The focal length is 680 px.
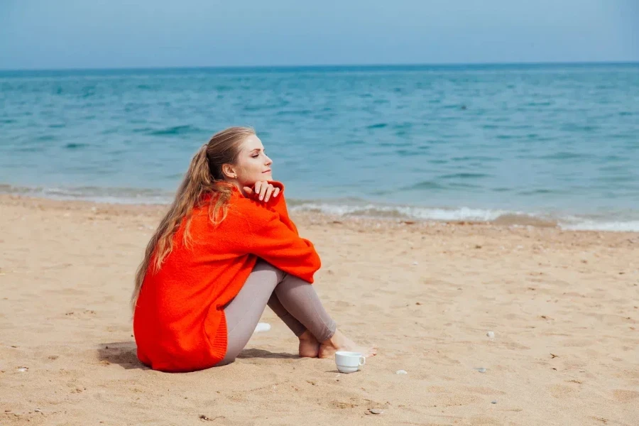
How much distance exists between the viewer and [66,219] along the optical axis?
894 cm

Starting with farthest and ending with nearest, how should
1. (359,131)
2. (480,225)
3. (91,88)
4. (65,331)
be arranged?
1. (91,88)
2. (359,131)
3. (480,225)
4. (65,331)

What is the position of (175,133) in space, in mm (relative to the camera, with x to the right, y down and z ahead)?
(-4777, -2630, 22547)

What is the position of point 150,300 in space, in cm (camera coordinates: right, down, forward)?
(-82, 42, 328)

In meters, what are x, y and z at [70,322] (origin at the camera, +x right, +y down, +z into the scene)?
(-1.66, 0.73, 4.53)

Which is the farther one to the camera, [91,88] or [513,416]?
[91,88]

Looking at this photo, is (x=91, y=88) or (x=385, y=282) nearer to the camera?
(x=385, y=282)

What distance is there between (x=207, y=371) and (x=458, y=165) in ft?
41.5

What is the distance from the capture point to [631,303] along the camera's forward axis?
538cm

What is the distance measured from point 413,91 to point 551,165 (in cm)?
2865

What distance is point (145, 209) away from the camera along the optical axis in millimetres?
10930

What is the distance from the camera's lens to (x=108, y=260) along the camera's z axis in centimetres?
657

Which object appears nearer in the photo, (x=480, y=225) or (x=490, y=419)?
(x=490, y=419)

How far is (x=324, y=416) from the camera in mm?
2877

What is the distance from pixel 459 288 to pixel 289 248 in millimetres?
2860

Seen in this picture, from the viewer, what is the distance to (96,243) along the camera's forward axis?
23.9 ft

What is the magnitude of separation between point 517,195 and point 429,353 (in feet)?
28.0

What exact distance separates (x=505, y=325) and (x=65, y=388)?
3.00 meters

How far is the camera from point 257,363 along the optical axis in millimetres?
3668

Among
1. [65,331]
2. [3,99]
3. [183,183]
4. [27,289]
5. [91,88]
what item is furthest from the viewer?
[91,88]

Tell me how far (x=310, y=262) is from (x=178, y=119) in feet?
78.7

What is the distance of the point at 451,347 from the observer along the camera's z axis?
13.8 feet

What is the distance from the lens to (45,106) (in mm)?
34375
